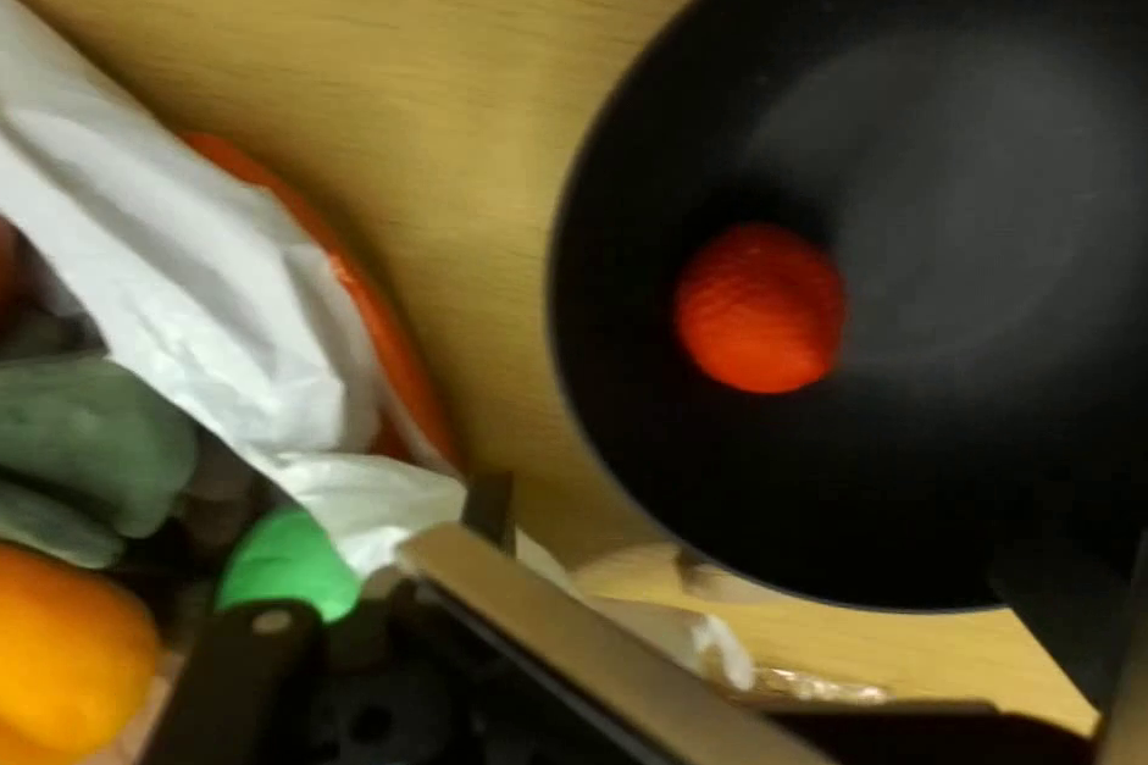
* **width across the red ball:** 4.3 cm
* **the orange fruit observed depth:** 23.7 cm
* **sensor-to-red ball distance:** 21.8 cm
